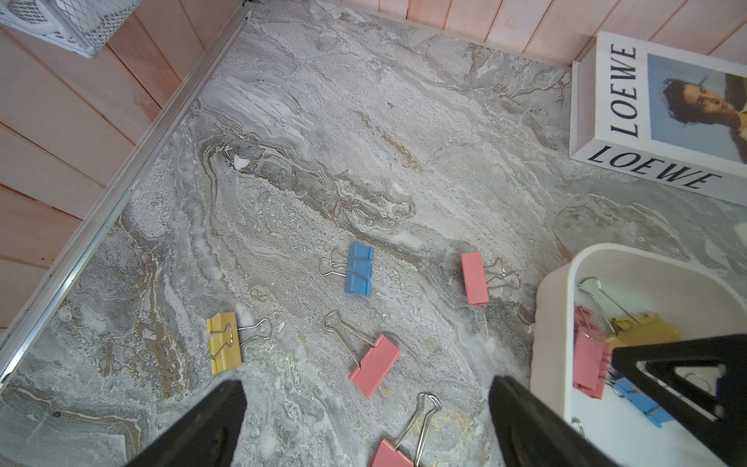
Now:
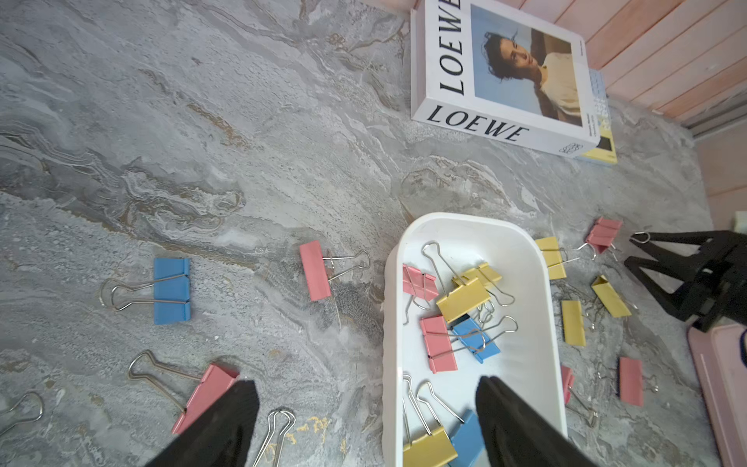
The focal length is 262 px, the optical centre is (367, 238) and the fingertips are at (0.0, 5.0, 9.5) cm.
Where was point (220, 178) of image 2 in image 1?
[399, 191]
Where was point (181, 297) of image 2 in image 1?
[365, 275]
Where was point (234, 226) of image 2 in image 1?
[405, 230]
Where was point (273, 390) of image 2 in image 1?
[423, 375]
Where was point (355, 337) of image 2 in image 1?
[500, 351]
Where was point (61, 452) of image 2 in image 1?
[276, 367]
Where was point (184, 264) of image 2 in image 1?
[370, 251]
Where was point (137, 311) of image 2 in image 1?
[333, 280]
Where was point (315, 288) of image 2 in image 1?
[474, 293]
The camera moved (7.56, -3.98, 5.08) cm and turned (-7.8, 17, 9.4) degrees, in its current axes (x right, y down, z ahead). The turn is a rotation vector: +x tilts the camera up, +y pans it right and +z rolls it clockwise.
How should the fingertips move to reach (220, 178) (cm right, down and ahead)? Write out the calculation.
Match in image 1: (399, 191)
Lens distortion: small
Corrected for the turn = (399, 191) rotated by (7.8, -17, -9.4) degrees = (309, 154)
Shift in x = 309 − 220 = 89 px
Pixels from centre = 309 − 367 = -58 px
Depth = (focal length × move right − pixels from centre × move ahead) ÷ shift = (262 × 7.56 − (-58) × 5.08) ÷ 89 = (1980.72 − (-294.64)) ÷ 89 = 2275.36 ÷ 89 = 25.6 cm
Right of the camera ≈ -14.3 cm
Down from the camera ≈ -5.5 cm
From the fingertips = (right, down, depth) − fingertips = (-14.3, -5.5, 25.6) − (0.0, 5.0, 9.5) = (-14.3, -10.5, 16.1) cm
Between the fingers? no
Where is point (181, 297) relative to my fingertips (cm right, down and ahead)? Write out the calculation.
Match in image 1: (365, 275)
Lens distortion: small
Corrected for the turn = (365, 275) rotated by (7.8, -17, -9.4) degrees = (289, 246)
Shift in x = 289 − 181 = 108 px
Pixels from centre = 289 − 367 = -78 px
Depth = (focal length × move right − pixels from centre × move ahead) ÷ shift = (262 × 7.56 − (-78) × 5.08) ÷ 108 = (1980.72 − (-396.24)) ÷ 108 = 2376.96 ÷ 108 = 22.0 cm
Right of the camera ≈ -15.6 cm
Down from the camera ≈ 4.6 cm
From the fingertips = (right, down, depth) − fingertips = (-15.6, 4.6, 22.0) − (0.0, 5.0, 9.5) = (-15.6, -0.4, 12.5) cm
Between the fingers? no
